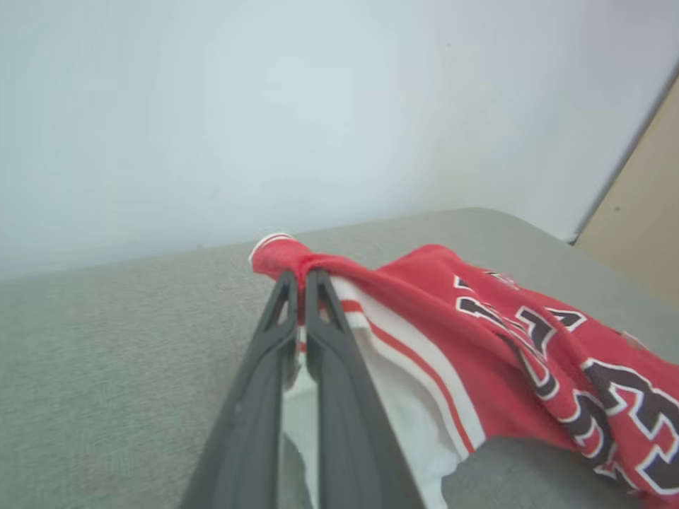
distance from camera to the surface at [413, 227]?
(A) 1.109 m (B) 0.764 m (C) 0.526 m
(C) 0.526 m
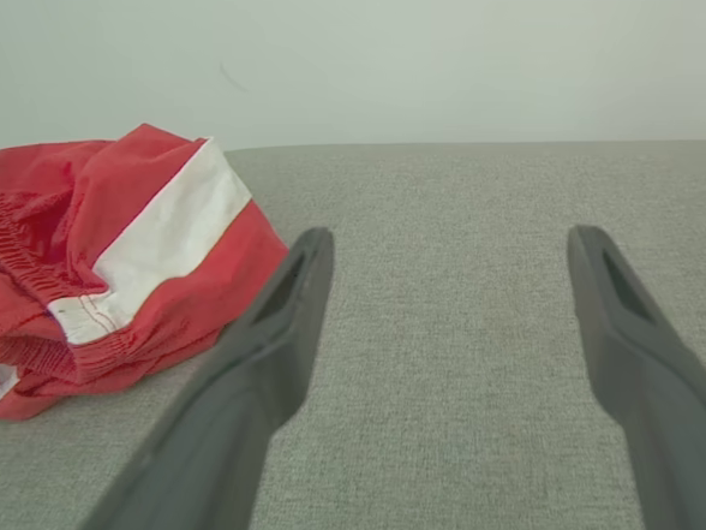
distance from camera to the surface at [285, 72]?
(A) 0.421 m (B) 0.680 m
(B) 0.680 m
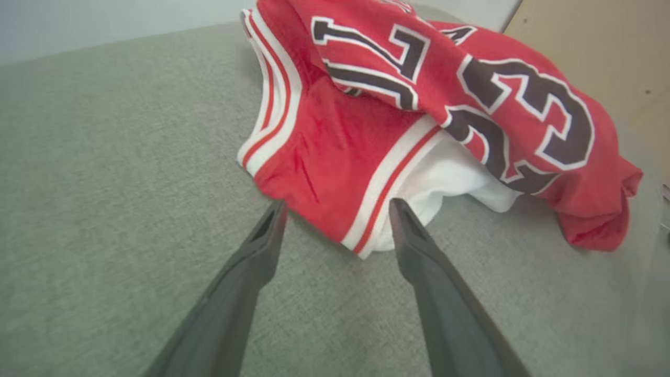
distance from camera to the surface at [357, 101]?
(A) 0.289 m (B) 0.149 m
(B) 0.149 m
